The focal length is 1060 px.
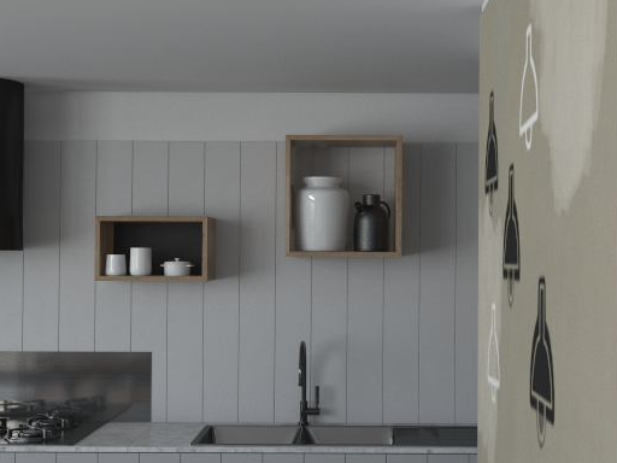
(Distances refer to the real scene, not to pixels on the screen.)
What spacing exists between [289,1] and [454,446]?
1863 millimetres

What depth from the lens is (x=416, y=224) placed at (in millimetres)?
4504

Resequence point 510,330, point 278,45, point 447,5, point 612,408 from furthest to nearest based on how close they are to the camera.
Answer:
1. point 278,45
2. point 447,5
3. point 510,330
4. point 612,408

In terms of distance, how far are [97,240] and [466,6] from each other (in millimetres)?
1999

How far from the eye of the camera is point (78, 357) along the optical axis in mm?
4552

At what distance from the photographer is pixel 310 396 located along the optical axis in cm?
451

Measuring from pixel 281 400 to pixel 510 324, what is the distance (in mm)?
2684

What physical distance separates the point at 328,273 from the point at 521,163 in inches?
108

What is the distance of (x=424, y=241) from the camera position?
450 cm

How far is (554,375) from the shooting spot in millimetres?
1494

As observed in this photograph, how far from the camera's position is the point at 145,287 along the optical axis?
4.55m

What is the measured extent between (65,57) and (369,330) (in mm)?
1678

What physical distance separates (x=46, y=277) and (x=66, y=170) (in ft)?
1.52

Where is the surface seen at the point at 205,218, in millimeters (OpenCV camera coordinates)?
(-412, -50, 4296)

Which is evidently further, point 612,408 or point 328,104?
point 328,104

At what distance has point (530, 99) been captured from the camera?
1720 millimetres

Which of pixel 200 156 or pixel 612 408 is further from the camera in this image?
pixel 200 156

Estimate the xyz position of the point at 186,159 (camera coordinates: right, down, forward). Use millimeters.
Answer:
(-518, -304, 4551)

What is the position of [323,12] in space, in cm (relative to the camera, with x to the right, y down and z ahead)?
(4, -62, 303)

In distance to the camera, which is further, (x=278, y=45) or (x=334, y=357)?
(x=334, y=357)

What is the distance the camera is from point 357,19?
3.11 meters

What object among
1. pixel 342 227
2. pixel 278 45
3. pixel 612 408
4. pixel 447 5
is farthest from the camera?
pixel 342 227

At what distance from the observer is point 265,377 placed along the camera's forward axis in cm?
452
